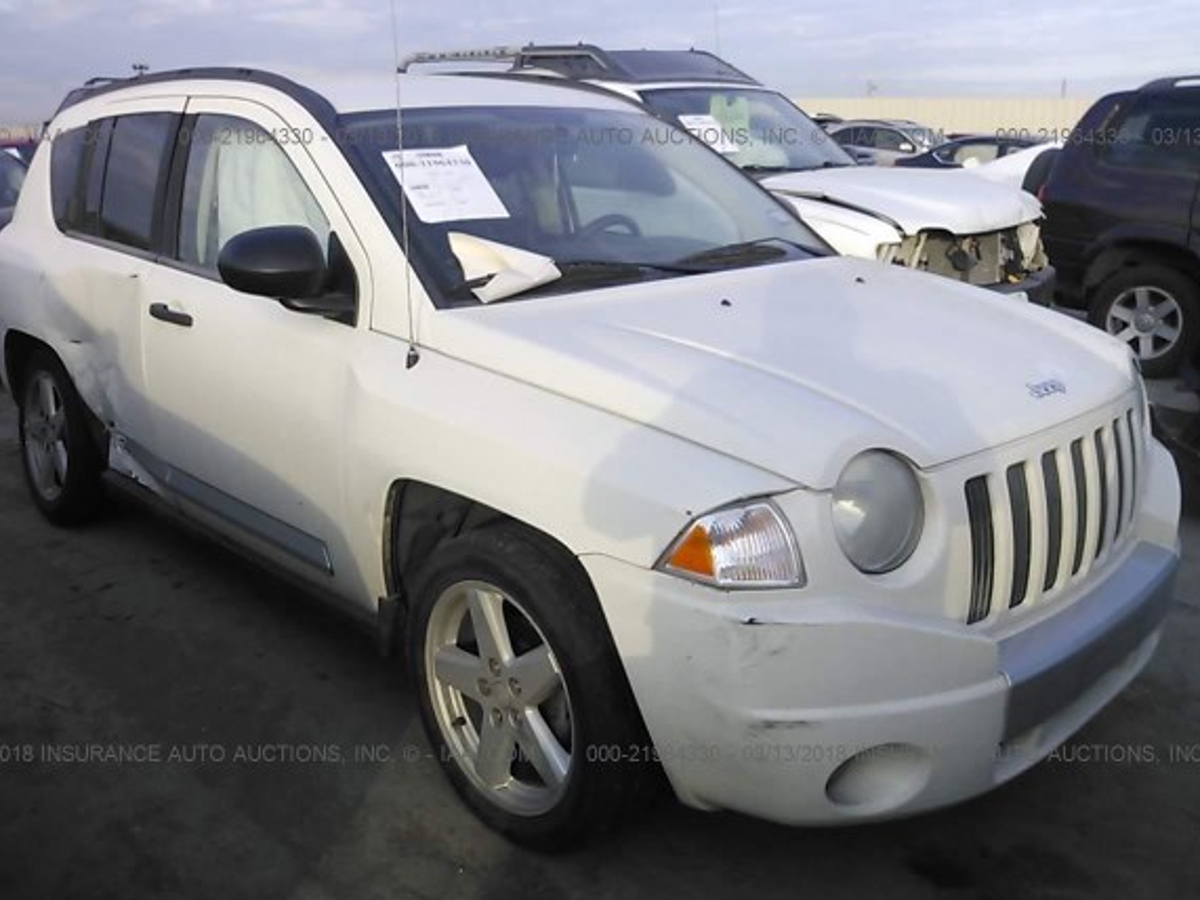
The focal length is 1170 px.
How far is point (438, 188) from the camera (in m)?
3.230
